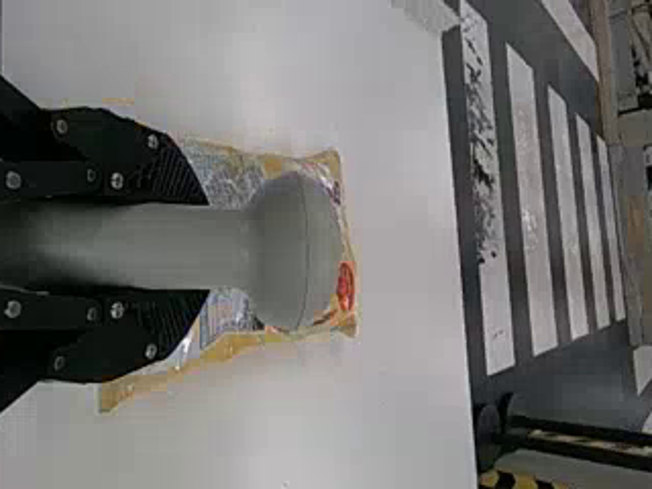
### How far off is the spot at (x=229, y=168) from whoever took this picture? In m, please. Tell me briefly.
About 0.35 meters.

### Depth estimate for the spot at (x=522, y=377), please. In m, please. Tell me briefly.
Its depth is about 2.77 meters.

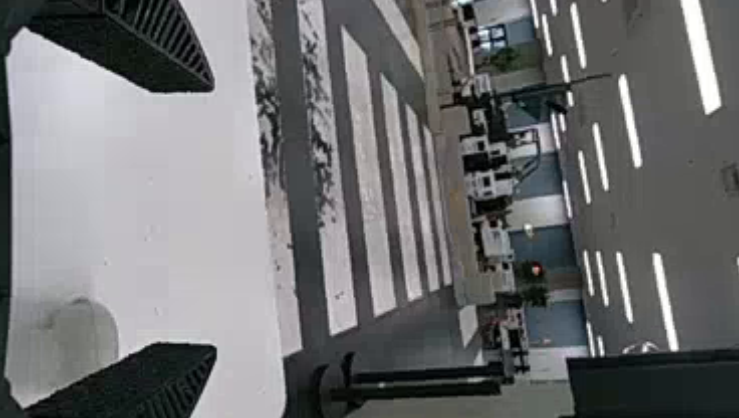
### How far off is the spot at (x=673, y=224) from whoever took this picture? In m, please. Tell me briefly.
About 4.80 meters.

### Depth estimate for the spot at (x=370, y=91), please. In m, please. Tell me briefly.
Its depth is about 3.90 meters.

